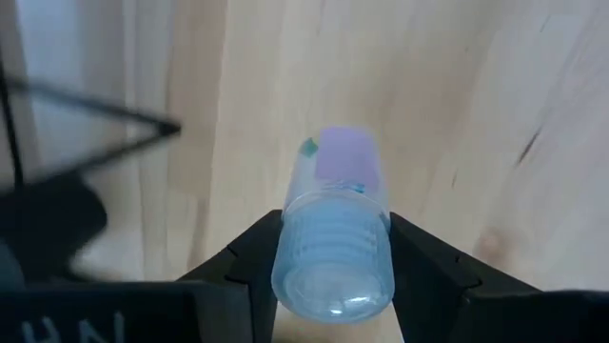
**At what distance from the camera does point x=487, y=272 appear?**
about 65 millimeters

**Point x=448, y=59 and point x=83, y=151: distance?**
about 356 millimeters

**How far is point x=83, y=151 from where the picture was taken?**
about 322 millimeters

